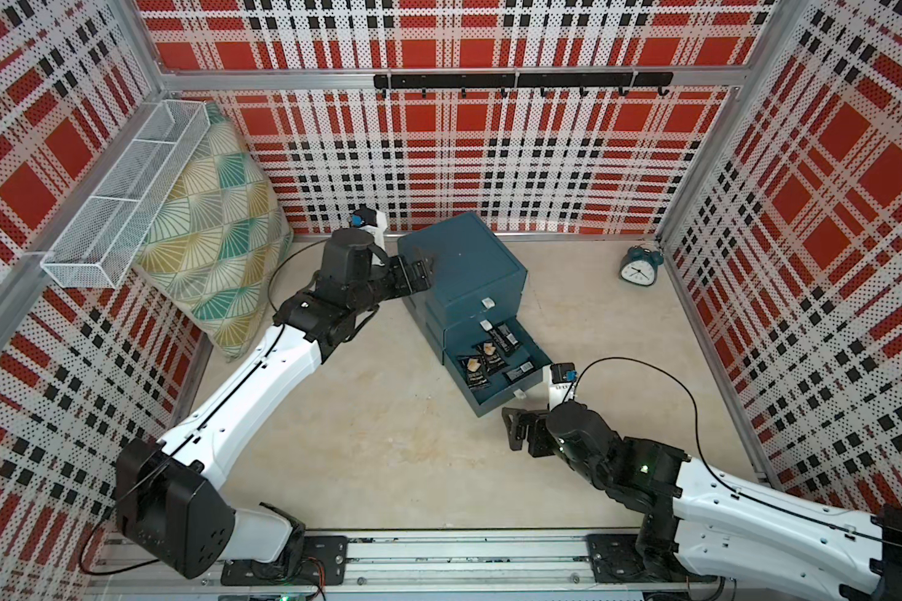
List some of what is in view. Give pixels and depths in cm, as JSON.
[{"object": "black hook rail", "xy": [583, 81], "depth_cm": 90.3}]
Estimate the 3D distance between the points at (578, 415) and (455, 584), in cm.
38.2
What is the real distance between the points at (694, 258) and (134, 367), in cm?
129.7
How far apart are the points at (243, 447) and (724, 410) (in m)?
0.92
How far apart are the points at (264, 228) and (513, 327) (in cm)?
59.4
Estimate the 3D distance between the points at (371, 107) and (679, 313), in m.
0.86
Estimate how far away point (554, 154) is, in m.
1.11
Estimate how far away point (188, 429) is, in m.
0.44
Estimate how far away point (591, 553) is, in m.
0.75
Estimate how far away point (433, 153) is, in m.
1.09
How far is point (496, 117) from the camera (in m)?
1.02
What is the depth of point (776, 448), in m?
0.89
